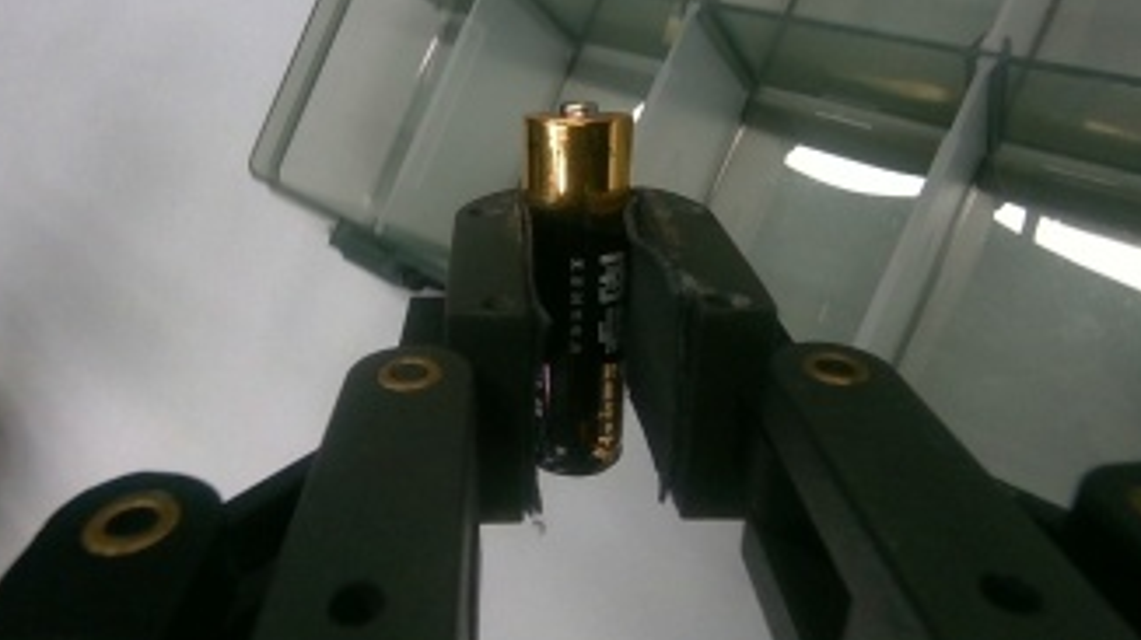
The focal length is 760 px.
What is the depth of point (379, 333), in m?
0.21
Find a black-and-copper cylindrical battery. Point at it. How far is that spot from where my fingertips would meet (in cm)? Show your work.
Where the fingertips would meet: pixel (580, 316), depth ≈ 11.2 cm
Black-and-copper cylindrical battery: pixel (575, 176), depth ≈ 9.9 cm
Ahead = object depth − fingertip depth = 9.9 − 11.2 = -1.3 cm
Right of the fingertips ≈ -0.2 cm
Down from the fingertips ≈ -1.9 cm
Total distance = √(ahead² + right² + down²) = √((-1.3)² + (-0.2)² + (-1.9)²) = 2.3 cm
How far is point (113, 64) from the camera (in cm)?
30.8
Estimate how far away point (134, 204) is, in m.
0.28
